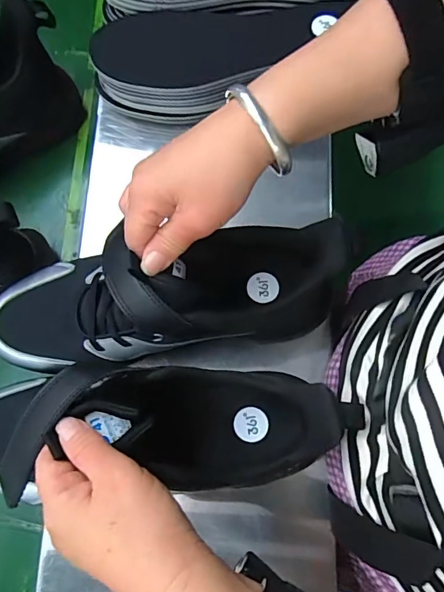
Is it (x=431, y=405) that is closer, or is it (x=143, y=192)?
(x=431, y=405)

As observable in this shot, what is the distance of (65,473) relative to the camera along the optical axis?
23.3 cm

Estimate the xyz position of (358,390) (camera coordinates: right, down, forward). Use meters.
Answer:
(0.091, 0.063, 0.303)

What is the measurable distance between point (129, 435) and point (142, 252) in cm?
11.1

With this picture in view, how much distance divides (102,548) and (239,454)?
0.532 ft

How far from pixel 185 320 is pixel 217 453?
12.3cm

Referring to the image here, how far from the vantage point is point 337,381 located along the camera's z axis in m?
0.34

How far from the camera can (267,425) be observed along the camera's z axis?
0.36 metres

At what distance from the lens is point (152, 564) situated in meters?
0.20

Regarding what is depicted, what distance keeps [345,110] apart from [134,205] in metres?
0.13

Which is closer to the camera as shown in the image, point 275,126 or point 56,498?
point 56,498

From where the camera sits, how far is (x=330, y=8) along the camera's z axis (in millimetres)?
449

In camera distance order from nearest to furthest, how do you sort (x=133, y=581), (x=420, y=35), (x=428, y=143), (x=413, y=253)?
(x=133, y=581) → (x=420, y=35) → (x=428, y=143) → (x=413, y=253)

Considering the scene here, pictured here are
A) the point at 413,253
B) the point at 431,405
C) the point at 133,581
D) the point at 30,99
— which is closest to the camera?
the point at 133,581

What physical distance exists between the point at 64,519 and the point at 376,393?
0.20m

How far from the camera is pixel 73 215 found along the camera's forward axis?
0.45 m

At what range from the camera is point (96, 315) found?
1.091 ft

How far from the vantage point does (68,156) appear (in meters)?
0.47

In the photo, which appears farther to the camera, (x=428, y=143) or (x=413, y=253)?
(x=413, y=253)

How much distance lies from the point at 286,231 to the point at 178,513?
20.6 cm

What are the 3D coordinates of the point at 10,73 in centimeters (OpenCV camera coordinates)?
(-18.6, -19.5, 38.7)

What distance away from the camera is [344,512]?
0.32 m

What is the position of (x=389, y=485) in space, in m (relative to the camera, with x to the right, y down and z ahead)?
(0.100, 0.113, 0.271)
